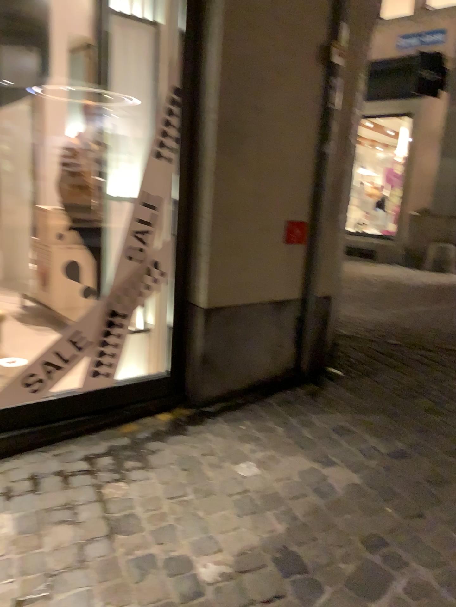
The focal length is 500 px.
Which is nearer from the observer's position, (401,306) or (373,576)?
(373,576)

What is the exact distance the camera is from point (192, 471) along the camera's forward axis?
79.1 inches

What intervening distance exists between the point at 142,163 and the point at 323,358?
5.20 feet

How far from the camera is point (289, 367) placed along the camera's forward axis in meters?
2.91

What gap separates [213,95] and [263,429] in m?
1.53

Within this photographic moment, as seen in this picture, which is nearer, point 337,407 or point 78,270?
point 337,407

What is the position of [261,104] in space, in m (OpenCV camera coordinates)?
(0.16, -0.93, 2.43)

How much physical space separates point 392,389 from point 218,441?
3.35 ft

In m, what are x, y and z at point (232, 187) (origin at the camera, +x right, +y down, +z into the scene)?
(0.03, -0.53, 2.44)

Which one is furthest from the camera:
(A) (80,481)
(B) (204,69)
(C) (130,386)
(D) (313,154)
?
(D) (313,154)

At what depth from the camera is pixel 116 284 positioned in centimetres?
229

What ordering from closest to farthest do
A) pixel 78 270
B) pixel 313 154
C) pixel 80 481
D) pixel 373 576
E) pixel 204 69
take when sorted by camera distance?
pixel 373 576
pixel 80 481
pixel 204 69
pixel 313 154
pixel 78 270

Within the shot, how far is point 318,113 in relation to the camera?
266 cm

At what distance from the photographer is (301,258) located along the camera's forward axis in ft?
9.25

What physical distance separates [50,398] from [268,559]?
46.4 inches

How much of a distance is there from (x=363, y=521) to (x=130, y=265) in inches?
56.6

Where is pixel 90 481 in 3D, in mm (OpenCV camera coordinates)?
(-523, 706, 1928)

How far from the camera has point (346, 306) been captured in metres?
4.36

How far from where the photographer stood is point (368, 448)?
2.16 m

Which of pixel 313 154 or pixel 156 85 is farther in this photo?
pixel 313 154

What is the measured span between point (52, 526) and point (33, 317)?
2683mm

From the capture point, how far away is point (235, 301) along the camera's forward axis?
260cm

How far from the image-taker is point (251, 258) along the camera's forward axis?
8.54 feet
